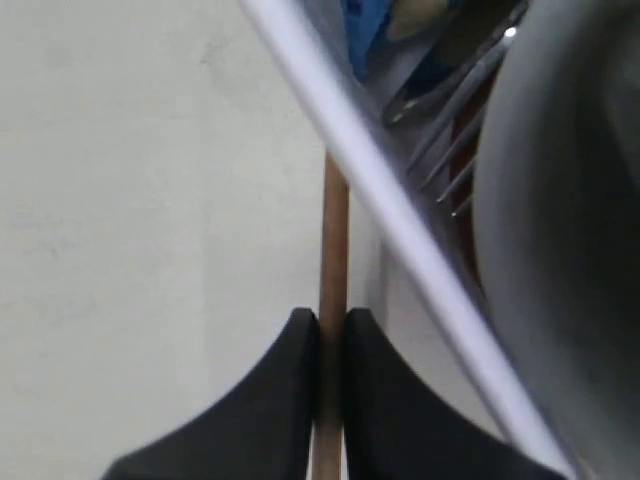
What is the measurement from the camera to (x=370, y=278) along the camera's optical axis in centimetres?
15.5

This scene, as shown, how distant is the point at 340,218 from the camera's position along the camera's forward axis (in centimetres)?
11.9

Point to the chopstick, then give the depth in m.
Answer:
(335, 225), 0.118 m

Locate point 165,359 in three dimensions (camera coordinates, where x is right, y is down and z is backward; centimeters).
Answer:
(-5.3, 4.7, -17.0)

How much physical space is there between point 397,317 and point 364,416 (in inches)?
3.37

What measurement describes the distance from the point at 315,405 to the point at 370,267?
8.4 centimetres

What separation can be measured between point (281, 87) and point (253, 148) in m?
0.021

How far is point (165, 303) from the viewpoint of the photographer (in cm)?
16.8

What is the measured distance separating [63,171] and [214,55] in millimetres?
65

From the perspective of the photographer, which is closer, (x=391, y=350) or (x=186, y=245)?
(x=391, y=350)

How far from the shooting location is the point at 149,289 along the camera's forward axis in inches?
6.61

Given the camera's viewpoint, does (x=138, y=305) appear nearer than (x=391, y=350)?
No

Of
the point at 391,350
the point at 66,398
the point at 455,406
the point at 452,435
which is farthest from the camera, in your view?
the point at 66,398

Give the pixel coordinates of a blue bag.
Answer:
(362, 24)

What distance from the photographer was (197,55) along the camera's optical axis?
15.6 centimetres

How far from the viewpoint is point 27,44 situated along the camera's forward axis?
0.165 meters

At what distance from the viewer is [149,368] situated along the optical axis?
17.1 cm

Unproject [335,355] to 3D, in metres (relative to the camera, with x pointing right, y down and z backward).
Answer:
(0.003, 0.027, -0.099)

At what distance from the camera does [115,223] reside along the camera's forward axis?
0.167m
